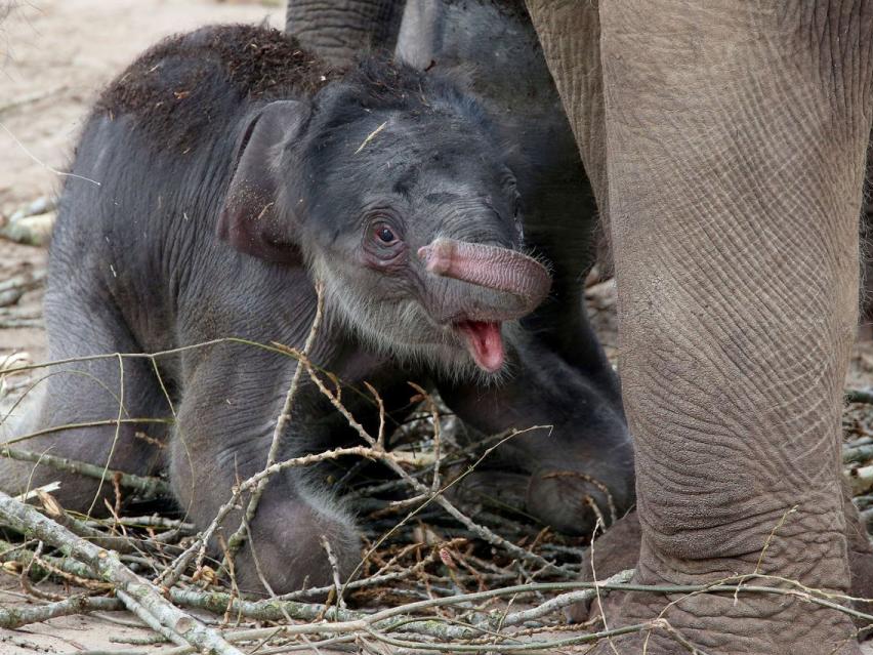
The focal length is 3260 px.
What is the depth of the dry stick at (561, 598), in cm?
543.7
